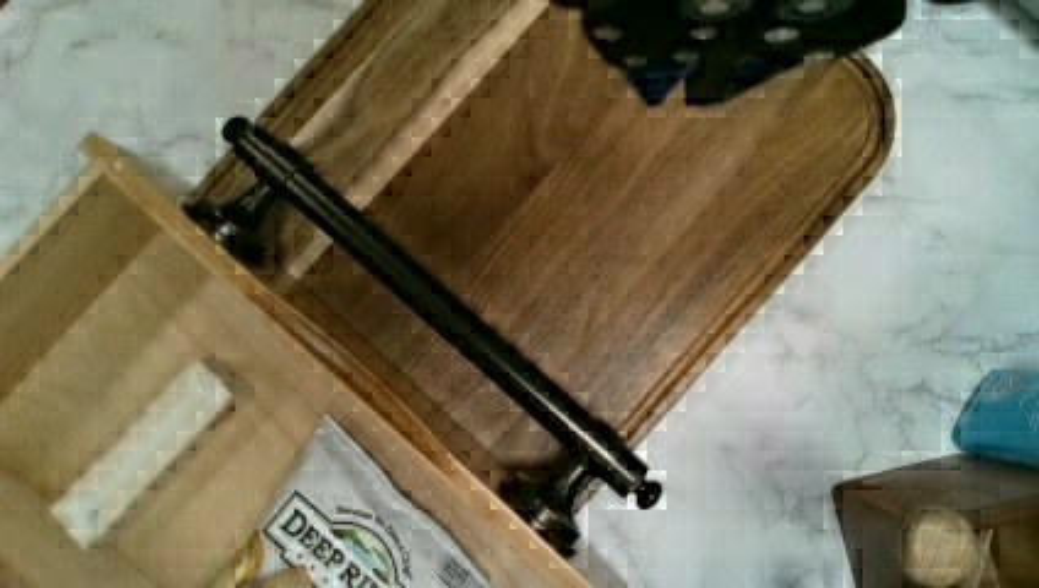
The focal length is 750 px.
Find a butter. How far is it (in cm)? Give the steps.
Position in the image: (143, 449)
Opposite edges: (66, 528), (217, 377)
Apparent span = √((217 − 66)² + (528 − 377)²) = 214 px
Real span ≈ 11.7 cm
Distance = focal length × real span ÷ apparent span = 750 × 11.7 ÷ 214 = 41.0 cm
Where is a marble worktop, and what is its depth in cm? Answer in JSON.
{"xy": [905, 282], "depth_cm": 46.5}
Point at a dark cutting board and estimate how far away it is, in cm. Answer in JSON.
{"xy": [613, 209], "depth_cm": 46.4}
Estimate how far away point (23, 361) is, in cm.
44.4
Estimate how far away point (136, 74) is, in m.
0.509
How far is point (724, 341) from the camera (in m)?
0.447
